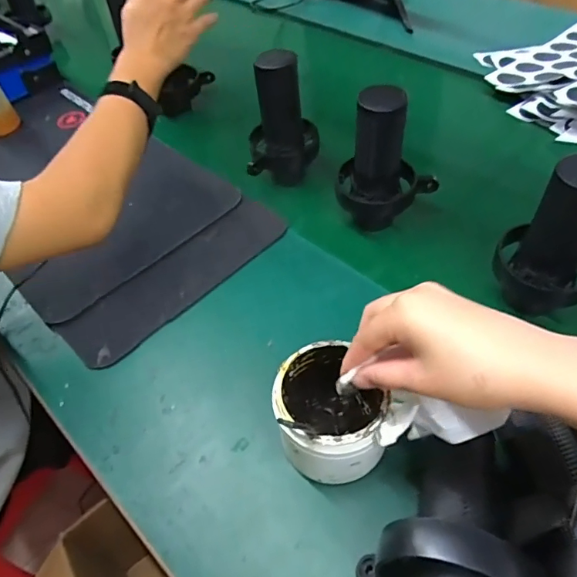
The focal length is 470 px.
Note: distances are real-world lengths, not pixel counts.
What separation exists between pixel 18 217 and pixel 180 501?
30.6 cm

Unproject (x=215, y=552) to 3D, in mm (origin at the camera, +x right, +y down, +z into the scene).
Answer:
(-61, 220, 392)

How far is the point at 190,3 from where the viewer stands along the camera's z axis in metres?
0.575

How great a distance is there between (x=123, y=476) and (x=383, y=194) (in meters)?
0.415

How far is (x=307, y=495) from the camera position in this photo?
16.10 inches

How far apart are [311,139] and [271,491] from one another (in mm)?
463

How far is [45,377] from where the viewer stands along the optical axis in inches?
19.86

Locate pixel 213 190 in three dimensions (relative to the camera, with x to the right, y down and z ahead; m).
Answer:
(-0.108, -0.140, 0.673)

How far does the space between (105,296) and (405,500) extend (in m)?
0.408

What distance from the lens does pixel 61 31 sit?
1099mm

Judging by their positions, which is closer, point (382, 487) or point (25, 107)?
point (382, 487)

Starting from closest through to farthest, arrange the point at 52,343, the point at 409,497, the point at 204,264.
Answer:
the point at 409,497 → the point at 52,343 → the point at 204,264

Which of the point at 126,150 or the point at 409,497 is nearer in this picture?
the point at 409,497

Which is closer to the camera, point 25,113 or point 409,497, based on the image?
point 409,497

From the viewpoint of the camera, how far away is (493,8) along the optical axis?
3.270 feet

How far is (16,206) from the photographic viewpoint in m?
0.451

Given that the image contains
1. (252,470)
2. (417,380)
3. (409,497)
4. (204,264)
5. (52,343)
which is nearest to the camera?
(417,380)

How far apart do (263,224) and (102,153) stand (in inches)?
8.41

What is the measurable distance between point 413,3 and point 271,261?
83.6cm

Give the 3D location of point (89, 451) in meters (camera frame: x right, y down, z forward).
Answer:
(-0.189, 0.155, 0.446)

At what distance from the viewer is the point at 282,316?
0.520 m

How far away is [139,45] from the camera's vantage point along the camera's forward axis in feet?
1.805

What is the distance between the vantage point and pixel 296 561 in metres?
0.382
